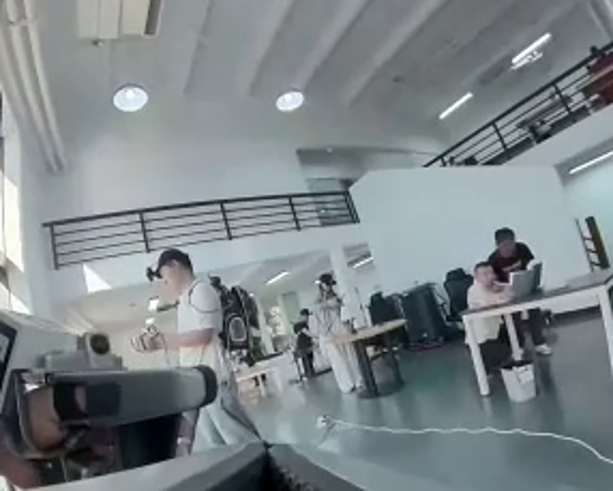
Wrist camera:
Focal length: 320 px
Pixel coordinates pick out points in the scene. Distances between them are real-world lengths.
The estimated distance from the point at column 251, row 232 to the point at column 318, row 429 is 13.6 feet.
The point at column 346, row 427 has a depth from the camera of 9.1 feet.
Measured from the camera, the point at column 416, row 226 is 20.0 feet away.
The point at column 350, row 438 sits 8.2 feet from the camera.
Between the point at column 318, row 429 and the point at column 136, row 125, the greater distance from the camera belongs to the point at column 136, row 125.
The distance of the point at column 554, row 438 from the point at column 346, row 427 is about 6.0 feet.
Between the point at column 251, row 232 and the point at column 554, row 438, the one lying at greater depth is the point at column 251, row 232.
Going straight from the point at column 136, row 125 to the point at column 350, row 438 covers 20.9 feet.
